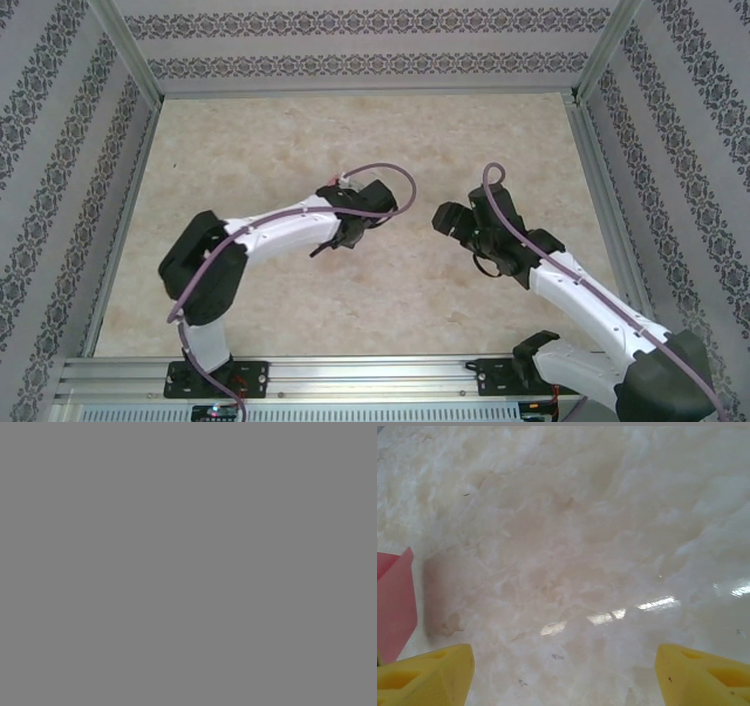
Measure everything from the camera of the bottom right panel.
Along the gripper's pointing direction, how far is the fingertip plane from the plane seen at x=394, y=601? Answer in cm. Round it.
Looks like 15 centimetres.
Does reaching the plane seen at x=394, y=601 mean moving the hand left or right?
I'm going with left.
